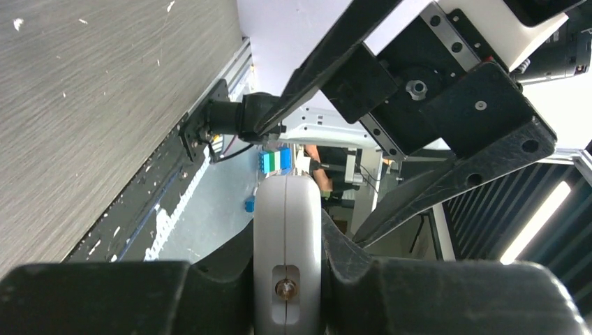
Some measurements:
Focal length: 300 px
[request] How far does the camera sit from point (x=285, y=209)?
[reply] 6.9 centimeters
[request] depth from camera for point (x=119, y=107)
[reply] 35.0 centimeters
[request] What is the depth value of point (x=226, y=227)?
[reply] 72.5 centimeters
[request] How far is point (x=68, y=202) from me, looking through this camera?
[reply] 29.2 centimeters
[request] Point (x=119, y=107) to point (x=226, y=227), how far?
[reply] 43.4 centimeters
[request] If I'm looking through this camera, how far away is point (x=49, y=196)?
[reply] 27.3 centimeters
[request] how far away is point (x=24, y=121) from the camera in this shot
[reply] 24.6 centimeters
